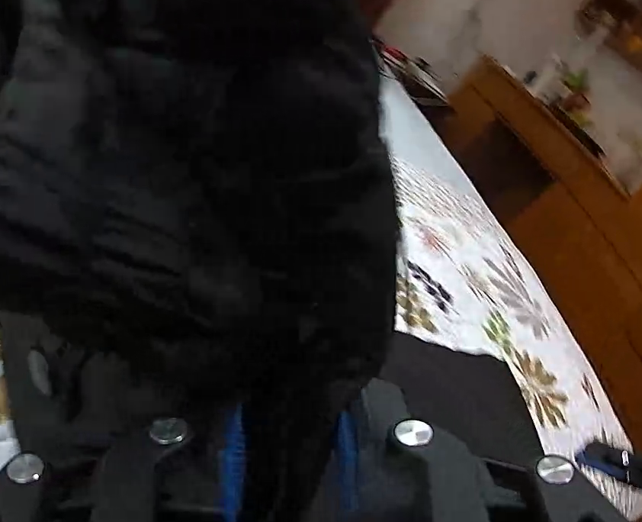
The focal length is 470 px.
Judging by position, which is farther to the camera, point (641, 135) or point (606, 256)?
point (641, 135)

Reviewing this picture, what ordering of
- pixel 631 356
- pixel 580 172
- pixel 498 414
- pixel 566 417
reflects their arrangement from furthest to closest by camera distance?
pixel 580 172 > pixel 631 356 > pixel 566 417 > pixel 498 414

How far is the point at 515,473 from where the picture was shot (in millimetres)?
78

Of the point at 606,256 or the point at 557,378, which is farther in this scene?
the point at 606,256

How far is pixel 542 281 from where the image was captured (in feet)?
6.061

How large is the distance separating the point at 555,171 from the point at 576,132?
1.052 feet

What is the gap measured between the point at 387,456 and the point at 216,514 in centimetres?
3.4

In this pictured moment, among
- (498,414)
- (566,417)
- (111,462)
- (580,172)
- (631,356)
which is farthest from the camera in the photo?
(580,172)

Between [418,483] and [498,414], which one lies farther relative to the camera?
[498,414]

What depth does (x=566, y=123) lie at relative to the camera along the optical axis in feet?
6.705

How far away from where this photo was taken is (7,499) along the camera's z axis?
5.7 centimetres

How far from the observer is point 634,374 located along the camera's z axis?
146.4cm

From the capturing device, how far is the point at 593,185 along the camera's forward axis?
1.753 metres

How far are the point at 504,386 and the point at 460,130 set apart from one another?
2.126 meters

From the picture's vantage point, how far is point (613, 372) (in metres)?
1.531

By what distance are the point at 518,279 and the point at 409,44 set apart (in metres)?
1.792

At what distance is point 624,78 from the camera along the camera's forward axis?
84.69 inches

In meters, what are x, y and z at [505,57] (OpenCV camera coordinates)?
(1.080, -1.140, 2.362)

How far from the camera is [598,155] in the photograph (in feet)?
6.544

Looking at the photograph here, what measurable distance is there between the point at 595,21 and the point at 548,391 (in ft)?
8.667

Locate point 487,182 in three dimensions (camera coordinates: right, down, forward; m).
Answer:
(0.926, -0.420, 2.459)

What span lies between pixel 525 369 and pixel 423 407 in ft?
0.821

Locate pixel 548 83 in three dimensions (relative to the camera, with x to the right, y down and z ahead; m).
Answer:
(1.184, -0.883, 2.083)
